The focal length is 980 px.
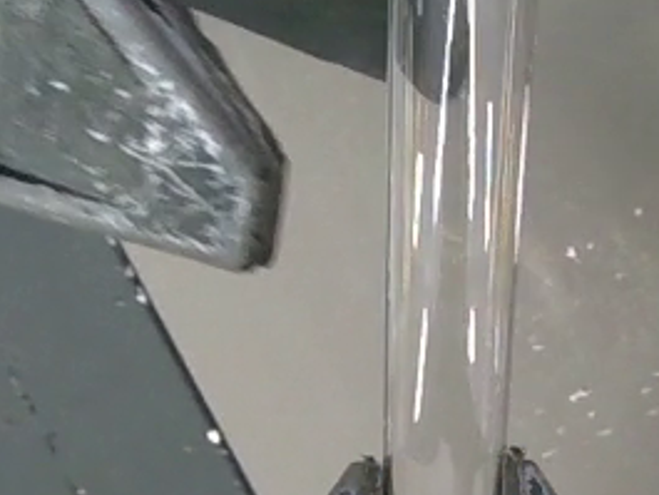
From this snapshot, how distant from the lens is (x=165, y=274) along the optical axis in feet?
1.114

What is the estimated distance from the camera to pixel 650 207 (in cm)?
26.3

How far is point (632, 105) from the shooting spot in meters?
0.265

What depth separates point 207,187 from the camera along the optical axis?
10.3cm

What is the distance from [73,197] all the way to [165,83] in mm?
19

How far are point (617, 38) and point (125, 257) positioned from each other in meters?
0.180

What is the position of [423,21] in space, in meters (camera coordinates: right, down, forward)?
(0.012, -0.027, 0.118)

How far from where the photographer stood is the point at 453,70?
11.8cm

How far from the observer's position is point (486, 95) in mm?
119

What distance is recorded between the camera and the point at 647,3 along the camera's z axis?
0.262 m

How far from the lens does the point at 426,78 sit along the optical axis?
119mm

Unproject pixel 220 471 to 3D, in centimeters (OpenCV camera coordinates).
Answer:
(-3.6, 7.6, 33.1)

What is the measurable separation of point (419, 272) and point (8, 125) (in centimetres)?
5.0

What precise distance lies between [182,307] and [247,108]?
0.239 m

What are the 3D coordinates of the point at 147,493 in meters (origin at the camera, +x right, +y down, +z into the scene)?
(-0.062, 0.086, 0.344)

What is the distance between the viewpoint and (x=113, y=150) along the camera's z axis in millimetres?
105
